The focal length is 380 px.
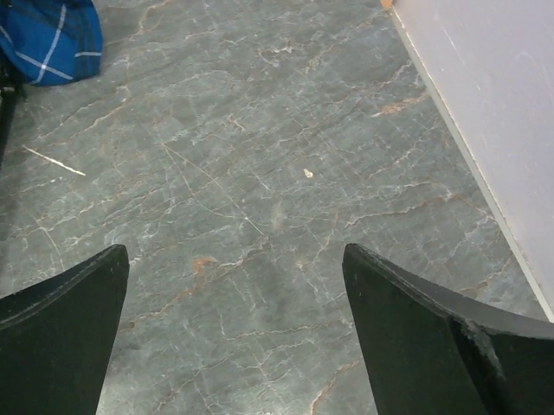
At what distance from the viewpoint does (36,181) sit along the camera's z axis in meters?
0.309

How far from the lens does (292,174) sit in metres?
0.340

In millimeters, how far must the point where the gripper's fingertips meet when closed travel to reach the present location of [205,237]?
165

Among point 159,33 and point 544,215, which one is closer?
point 544,215

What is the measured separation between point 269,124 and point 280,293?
6.31 inches

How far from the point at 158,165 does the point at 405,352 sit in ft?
0.916

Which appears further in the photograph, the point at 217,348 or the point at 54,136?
the point at 54,136

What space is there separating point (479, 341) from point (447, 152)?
332 mm

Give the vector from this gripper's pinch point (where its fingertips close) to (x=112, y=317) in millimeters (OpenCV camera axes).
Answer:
(-41, 21, -23)

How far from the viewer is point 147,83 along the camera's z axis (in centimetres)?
36.3

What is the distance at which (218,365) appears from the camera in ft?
0.887

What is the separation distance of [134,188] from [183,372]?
157mm

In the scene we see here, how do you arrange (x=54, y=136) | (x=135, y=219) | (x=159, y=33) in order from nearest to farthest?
(x=135, y=219) → (x=54, y=136) → (x=159, y=33)

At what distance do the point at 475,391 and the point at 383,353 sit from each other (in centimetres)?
4.3

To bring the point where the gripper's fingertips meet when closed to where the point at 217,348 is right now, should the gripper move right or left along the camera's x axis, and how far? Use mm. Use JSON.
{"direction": "left", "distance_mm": 28}

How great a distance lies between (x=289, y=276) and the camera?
0.994ft

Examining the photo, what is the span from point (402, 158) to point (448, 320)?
29.9 centimetres

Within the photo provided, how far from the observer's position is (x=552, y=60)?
0.310 meters

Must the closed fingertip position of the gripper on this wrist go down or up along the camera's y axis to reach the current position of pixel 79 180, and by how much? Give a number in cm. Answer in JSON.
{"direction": "up", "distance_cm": 4.1}

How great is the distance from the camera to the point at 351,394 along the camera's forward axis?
0.274 metres

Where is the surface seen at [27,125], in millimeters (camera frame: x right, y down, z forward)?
(-236, -77, 330)

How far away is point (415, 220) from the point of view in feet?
1.101

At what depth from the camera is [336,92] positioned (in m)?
0.382

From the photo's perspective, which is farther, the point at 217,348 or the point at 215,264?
the point at 215,264

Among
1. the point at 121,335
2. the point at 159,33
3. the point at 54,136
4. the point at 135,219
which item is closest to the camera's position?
the point at 121,335

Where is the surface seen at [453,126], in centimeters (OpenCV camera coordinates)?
(17.1, -7.9, 38.4)

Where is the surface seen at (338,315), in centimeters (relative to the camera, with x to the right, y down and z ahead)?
(4.7, 8.3, 29.5)
